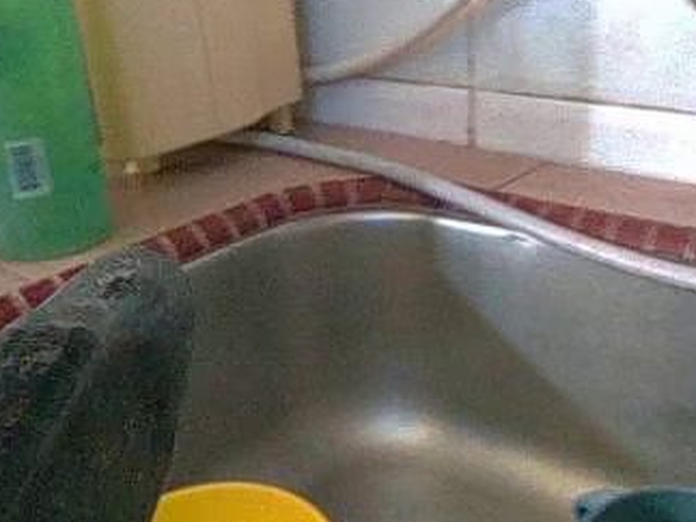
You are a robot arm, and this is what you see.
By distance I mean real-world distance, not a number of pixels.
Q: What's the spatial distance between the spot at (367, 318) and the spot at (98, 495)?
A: 40.3 centimeters
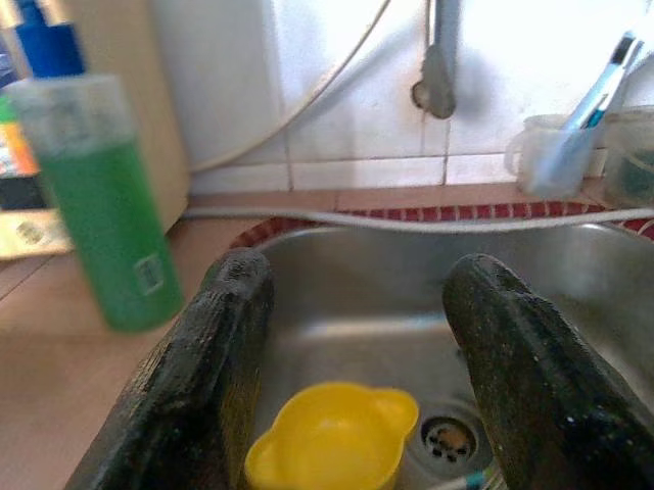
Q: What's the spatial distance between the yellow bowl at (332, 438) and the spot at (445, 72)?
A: 34.2 centimeters
